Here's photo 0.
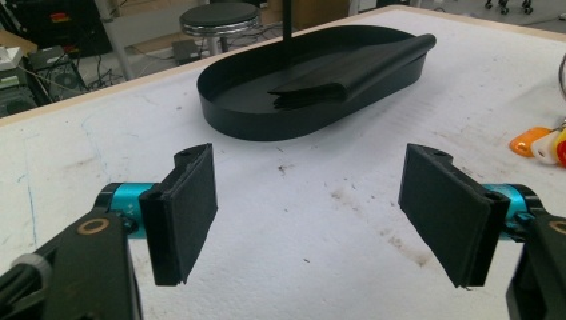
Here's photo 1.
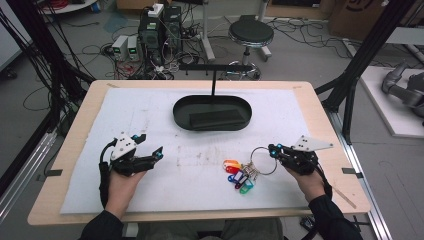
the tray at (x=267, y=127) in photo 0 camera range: 25 centimeters
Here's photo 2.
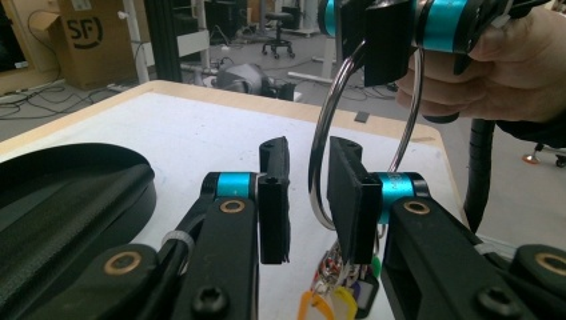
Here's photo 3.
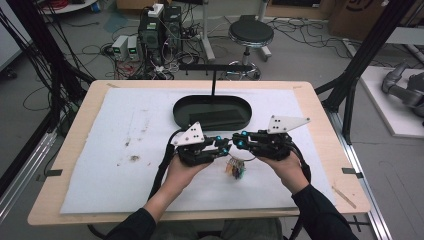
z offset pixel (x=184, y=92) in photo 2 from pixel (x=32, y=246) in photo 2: 40 centimeters
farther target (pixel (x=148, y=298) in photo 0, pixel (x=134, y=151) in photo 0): pixel (x=134, y=151) in photo 0
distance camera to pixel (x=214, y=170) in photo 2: 33 centimeters
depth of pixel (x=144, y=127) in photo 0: 29 centimeters
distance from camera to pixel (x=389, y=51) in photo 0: 30 centimeters
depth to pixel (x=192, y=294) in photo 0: 16 centimeters
